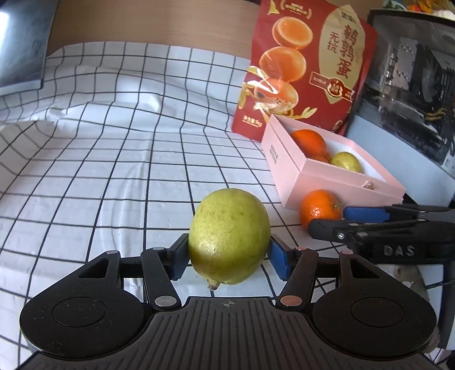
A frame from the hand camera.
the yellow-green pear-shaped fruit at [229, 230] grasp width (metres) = 0.05
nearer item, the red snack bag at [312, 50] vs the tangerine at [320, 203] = tangerine
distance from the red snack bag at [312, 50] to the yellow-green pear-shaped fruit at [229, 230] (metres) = 0.39
